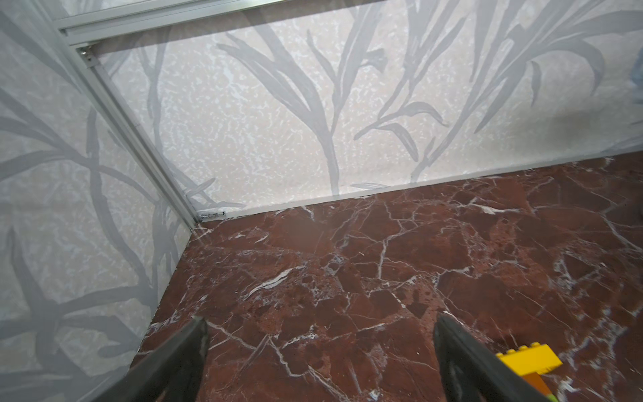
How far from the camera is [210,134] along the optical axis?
48.8 centimetres

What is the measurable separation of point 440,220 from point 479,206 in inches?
3.65

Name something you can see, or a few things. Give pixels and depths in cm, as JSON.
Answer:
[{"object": "yellow bar", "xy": [528, 358], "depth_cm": 26.4}]

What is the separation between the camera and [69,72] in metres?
0.368

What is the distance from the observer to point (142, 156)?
1.565 ft

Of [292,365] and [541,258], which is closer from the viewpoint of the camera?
[292,365]

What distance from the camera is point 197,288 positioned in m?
0.437

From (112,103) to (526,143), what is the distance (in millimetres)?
890

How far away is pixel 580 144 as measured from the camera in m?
0.548

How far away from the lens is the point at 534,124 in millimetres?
515

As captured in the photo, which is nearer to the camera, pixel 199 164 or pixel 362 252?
pixel 362 252

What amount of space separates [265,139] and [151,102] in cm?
22.5

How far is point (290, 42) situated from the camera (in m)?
0.399

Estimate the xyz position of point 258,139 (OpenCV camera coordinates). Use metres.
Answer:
(-0.138, -0.125, 0.501)

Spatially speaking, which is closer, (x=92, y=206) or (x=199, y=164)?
(x=92, y=206)

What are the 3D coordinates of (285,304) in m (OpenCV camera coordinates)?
(-0.061, 0.169, 0.389)

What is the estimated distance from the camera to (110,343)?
14.86 inches
